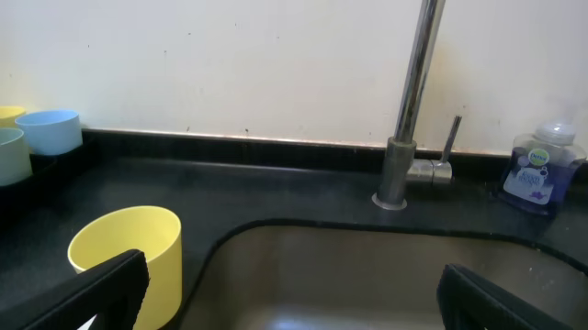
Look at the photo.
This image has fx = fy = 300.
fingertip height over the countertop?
about 16.5 cm
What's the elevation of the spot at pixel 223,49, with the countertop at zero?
about 18.3 cm
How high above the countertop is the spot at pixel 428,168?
about 5.9 cm
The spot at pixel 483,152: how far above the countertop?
about 4.5 cm
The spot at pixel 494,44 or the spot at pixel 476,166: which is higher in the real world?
the spot at pixel 494,44
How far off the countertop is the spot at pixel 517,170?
about 5.2 cm
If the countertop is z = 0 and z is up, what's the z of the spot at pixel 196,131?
about 5.0 cm
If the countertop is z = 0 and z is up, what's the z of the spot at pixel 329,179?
about 0.0 cm
